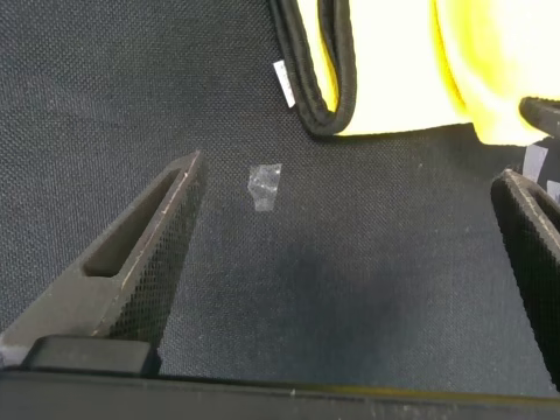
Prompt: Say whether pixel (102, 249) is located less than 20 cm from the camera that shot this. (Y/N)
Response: Y

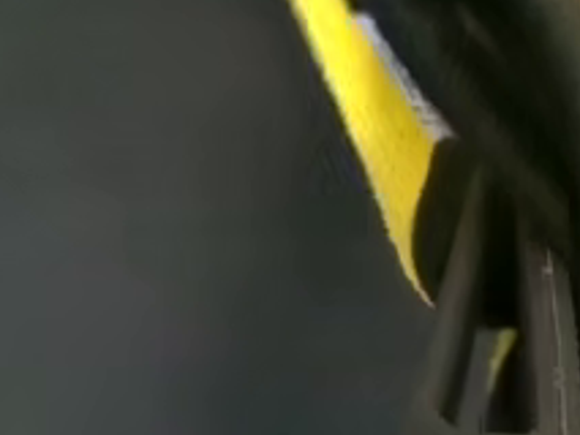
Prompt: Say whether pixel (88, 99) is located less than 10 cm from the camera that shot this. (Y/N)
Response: N

